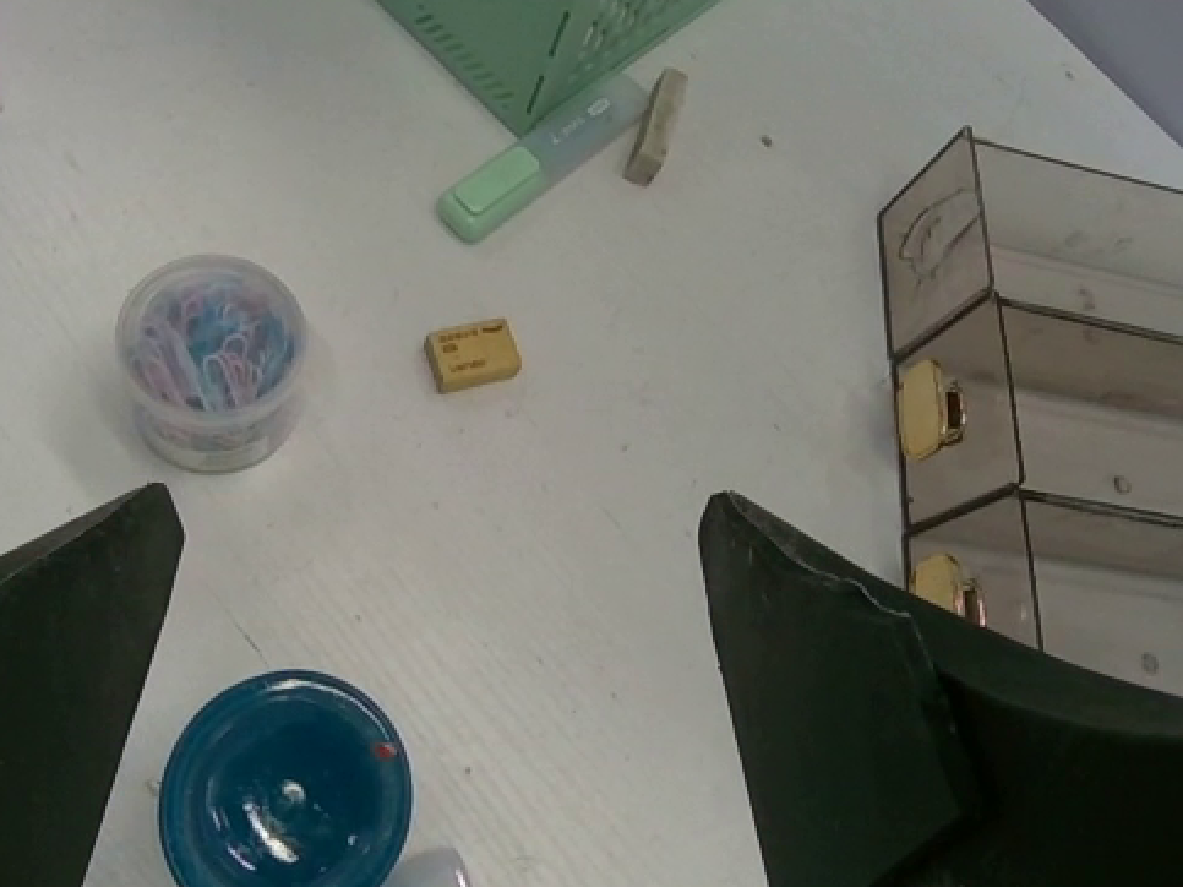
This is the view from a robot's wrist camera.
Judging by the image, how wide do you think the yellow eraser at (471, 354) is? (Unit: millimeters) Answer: approximately 24 mm
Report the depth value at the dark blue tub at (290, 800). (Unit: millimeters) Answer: approximately 244 mm
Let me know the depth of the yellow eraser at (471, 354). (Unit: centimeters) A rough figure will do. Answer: approximately 37 cm
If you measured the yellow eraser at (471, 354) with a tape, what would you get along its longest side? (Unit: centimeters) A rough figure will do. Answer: approximately 3 cm
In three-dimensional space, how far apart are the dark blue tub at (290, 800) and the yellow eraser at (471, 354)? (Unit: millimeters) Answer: approximately 178 mm
